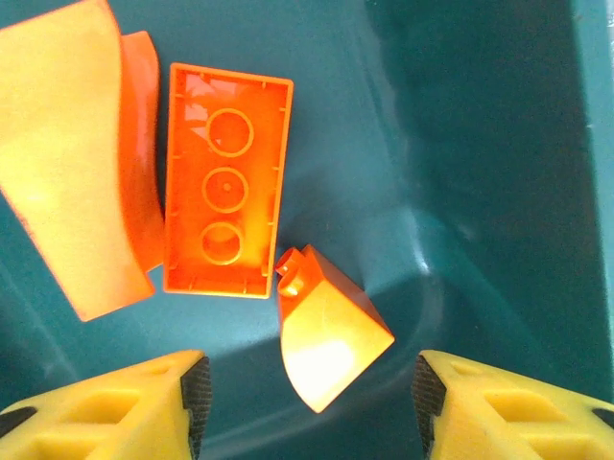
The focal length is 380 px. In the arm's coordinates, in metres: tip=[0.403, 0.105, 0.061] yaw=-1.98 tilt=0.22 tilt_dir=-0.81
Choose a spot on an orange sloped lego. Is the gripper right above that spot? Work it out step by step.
Orange sloped lego: pixel (331, 335)
Going straight down, the gripper lands at: (309, 348)
Gap right in the image ≈ 0.006 m
Gap up in the image ≈ 0.004 m
Image right, in the arm's axes = (cos(yaw), sin(yaw)) = (cos(-1.98), sin(-1.98)) = (-0.398, -0.917)
Image up, in the arm's axes = (-sin(yaw), cos(yaw)) = (0.917, -0.398)
Move = gap right * image right + gap up * image up = 0.006 * (-0.398, -0.917) + 0.004 * (0.917, -0.398) = (0.001, -0.007) m
Goal = tip + move = (0.403, 0.105) + (0.001, -0.007) = (0.404, 0.098) m
Distance to move = sqrt(0.001^2 + (-0.007)^2) = 0.007 m
Lined up (within 0.02 m)? 0.007 < 0.02, so yes
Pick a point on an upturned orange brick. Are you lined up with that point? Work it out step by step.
Upturned orange brick: pixel (225, 183)
Going straight down, the gripper lands at: (309, 348)
Gap right in the image ≈ -0.022 m
Gap up in the image ≈ 0.044 m
Image right, in the arm's axes = (cos(yaw), sin(yaw)) = (cos(-1.98), sin(-1.98)) = (-0.398, -0.917)
Image up, in the arm's axes = (-sin(yaw), cos(yaw)) = (0.917, -0.398)
Move = gap right * image right + gap up * image up = -0.022 * (-0.398, -0.917) + 0.044 * (0.917, -0.398) = (0.049, 0.003) m
Goal = tip + move = (0.403, 0.105) + (0.049, 0.003) = (0.452, 0.108) m
Distance to move = sqrt(0.049^2 + 0.003^2) = 0.049 m
Lined up (within 0.02 m)? 0.049 >= 0.02, so no
